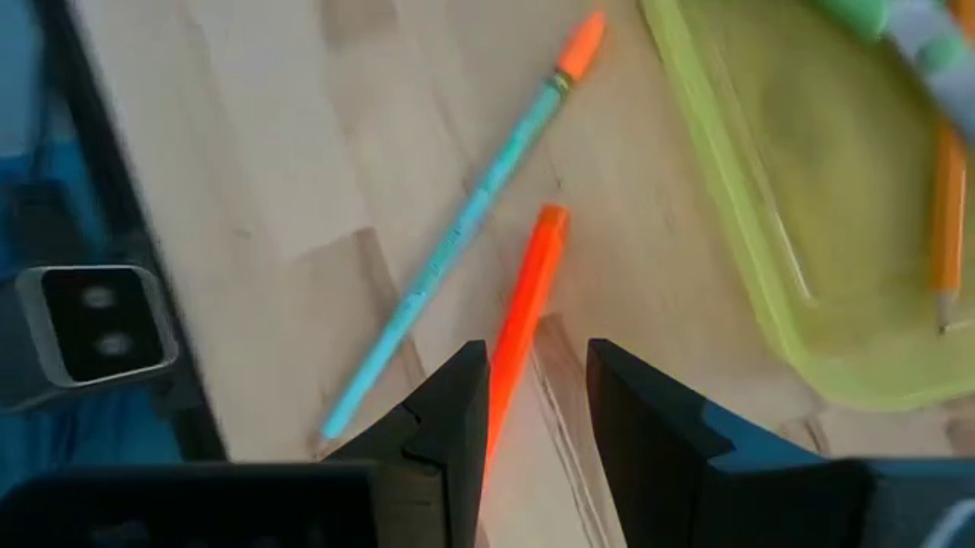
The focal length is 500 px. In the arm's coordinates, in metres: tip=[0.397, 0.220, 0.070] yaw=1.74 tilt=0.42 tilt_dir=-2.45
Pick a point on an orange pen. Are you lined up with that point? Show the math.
Orange pen: at (518, 329)
Spot straight below the gripper: (568, 326)
Error right in the image: about -0.016 m
Error up in the image: about 0.000 m
Image right, in the arm's axes = (cos(yaw), sin(yaw)) = (cos(1.74), sin(1.74)) = (-0.168, 0.986)
Image up, in the arm's axes = (-sin(yaw), cos(yaw)) = (-0.986, -0.168)
Move = error right * image right + error up * image up = -0.016 * (-0.168, 0.986) + 0.000 * (-0.986, -0.168) = (0.003, -0.016) m
Target = tip + move = (0.397, 0.220) + (0.003, -0.016) = (0.400, 0.204) m
Distance to move = sqrt(0.003^2 + (-0.016)^2) = 0.016 m
Lined up (within 0.02 m)? 0.016 < 0.02, so yes
